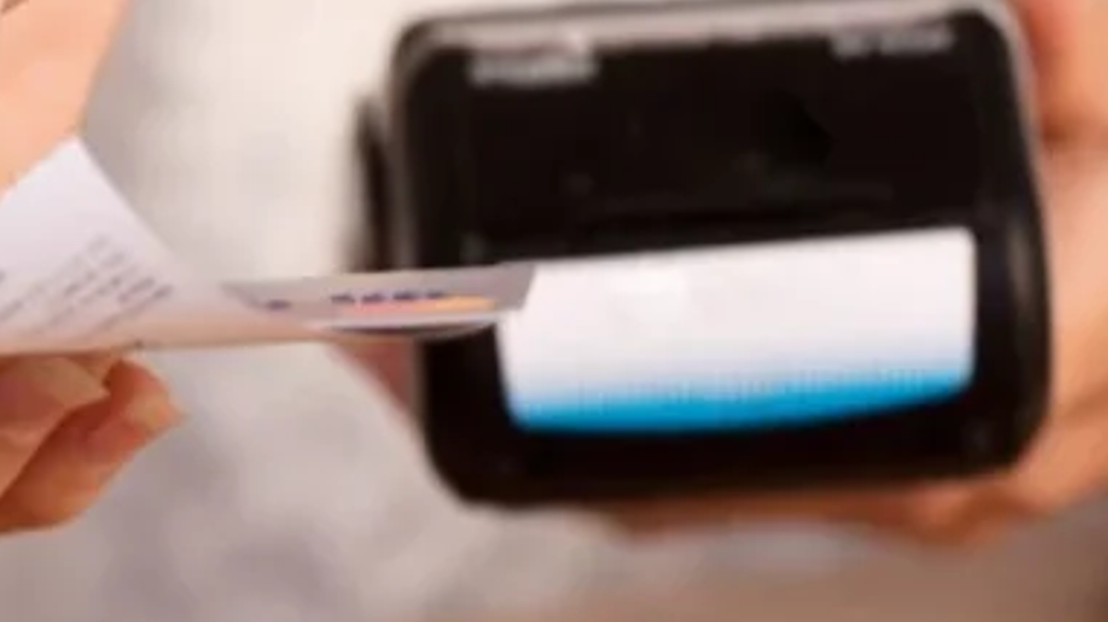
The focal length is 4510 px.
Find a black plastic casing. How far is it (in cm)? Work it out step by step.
Position in the image: (716, 181)
Edge pixels: (364, 204), (1036, 204)
Size in the image = 1036 − 364 = 672 px
Real size ≈ 9.4 cm
Depth = focal length × real size / size in the image = 4510 × 9.4 / 672 = 63.1 cm
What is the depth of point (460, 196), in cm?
63.0
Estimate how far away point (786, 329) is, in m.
0.62
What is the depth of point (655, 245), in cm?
62.0
